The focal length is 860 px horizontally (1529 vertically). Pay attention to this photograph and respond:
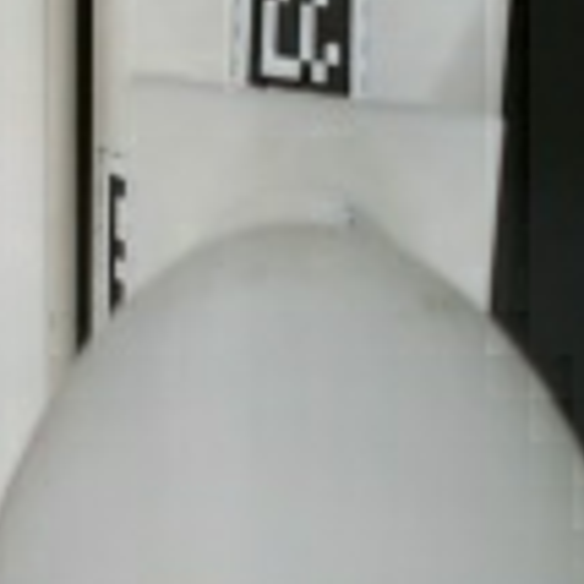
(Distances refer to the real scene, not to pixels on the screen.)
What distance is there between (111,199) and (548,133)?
0.10 meters

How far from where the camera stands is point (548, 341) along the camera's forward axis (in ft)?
0.66

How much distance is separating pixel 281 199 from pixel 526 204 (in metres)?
0.09

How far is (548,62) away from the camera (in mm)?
192

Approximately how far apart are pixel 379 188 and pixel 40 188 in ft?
0.23

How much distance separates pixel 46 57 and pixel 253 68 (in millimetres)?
40

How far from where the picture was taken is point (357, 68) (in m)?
0.17

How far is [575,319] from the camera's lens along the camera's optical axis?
7.89 inches

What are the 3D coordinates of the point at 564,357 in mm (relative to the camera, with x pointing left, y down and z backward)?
(-62, 8, -202)

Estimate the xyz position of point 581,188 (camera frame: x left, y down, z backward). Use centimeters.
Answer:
(-6.4, -1.3, -19.6)

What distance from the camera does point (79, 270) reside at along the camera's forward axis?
7.24 inches

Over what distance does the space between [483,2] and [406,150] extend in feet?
0.19

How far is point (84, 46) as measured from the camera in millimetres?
183

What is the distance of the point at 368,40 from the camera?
0.17 meters

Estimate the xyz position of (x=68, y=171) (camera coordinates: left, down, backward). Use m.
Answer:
(0.047, -0.014, -0.177)

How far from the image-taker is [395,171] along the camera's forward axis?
0.423 feet

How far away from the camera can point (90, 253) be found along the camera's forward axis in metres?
0.19
